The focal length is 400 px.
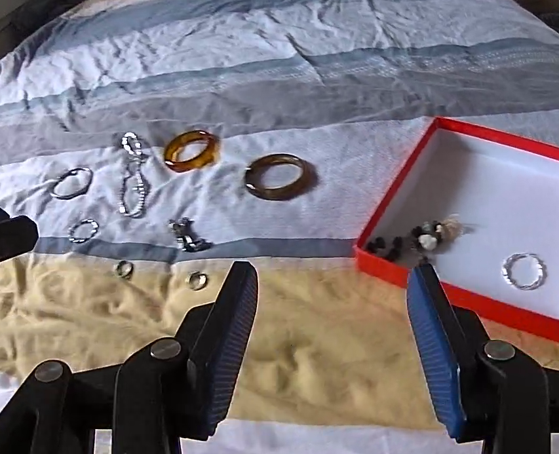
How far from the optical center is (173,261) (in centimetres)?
41.7

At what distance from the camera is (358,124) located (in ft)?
1.639

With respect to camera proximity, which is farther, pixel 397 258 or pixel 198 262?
pixel 198 262

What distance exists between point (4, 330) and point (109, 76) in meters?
0.625

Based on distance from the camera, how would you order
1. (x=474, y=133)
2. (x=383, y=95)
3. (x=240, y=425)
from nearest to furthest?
(x=240, y=425), (x=474, y=133), (x=383, y=95)

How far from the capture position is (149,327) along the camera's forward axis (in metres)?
0.365

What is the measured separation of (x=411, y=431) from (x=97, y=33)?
4.367ft

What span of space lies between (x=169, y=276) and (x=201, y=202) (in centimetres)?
10.4

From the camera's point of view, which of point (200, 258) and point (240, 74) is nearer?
point (200, 258)

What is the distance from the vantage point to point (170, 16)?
1.036m

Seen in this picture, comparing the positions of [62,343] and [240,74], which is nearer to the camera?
[62,343]

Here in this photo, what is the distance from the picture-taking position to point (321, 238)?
397 millimetres

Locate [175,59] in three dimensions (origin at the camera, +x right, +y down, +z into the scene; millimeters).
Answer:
(-233, -352, 801)

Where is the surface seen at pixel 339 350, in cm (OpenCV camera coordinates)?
(4.6, 10.1, 31.7)

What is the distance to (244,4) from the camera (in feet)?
3.232

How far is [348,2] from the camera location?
2.883ft

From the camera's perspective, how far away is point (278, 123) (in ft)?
1.772

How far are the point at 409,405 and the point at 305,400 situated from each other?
0.257 feet

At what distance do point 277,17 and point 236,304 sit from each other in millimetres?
936

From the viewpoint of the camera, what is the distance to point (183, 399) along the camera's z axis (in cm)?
7.0

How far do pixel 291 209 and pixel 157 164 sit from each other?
0.724 ft

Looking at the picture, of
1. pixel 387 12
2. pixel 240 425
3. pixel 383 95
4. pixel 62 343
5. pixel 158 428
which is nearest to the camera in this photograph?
pixel 158 428

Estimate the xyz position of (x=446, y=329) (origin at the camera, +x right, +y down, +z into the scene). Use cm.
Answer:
(3.8, 2.5, 8.6)
